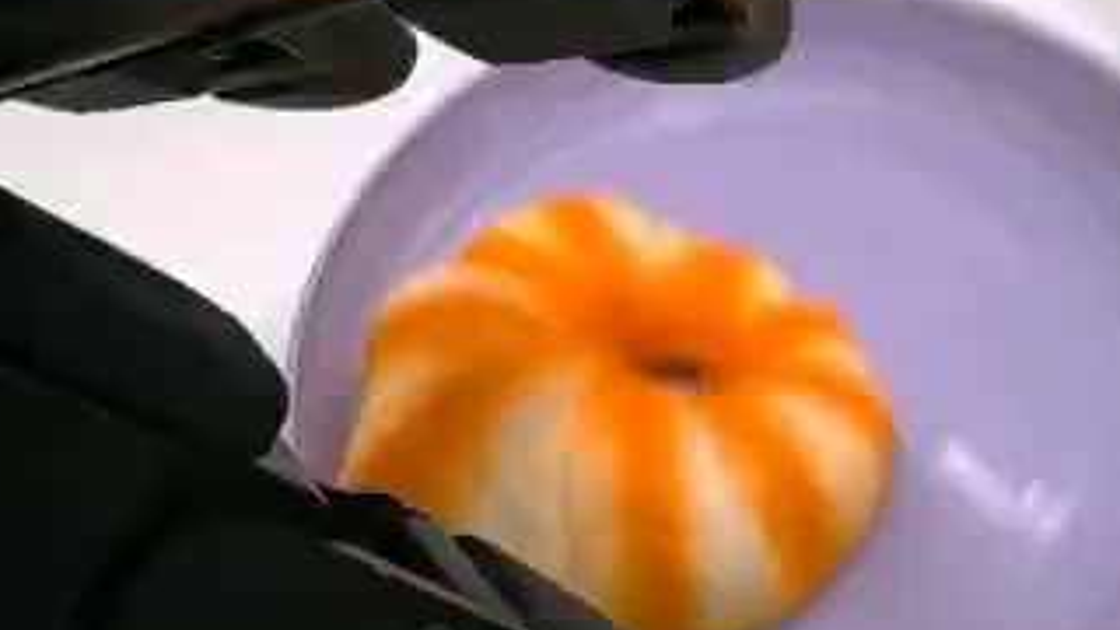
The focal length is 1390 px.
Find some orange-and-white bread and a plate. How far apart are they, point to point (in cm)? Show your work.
Orange-and-white bread: pixel (614, 397), depth: about 25.7 cm
Plate: pixel (1034, 250), depth: about 30.1 cm
Difference in the image plane: about 9.9 cm
Depth difference = 30.1 - 25.7 = 4.4 cm
Total distance = sqrt(difference in the image plane^2 + depth difference^2) = sqrt(9.9^2 + 4.4^2) = 10.8 cm
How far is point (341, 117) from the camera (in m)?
0.38
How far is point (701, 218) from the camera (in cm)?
32.9
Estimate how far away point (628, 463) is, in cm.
25.0
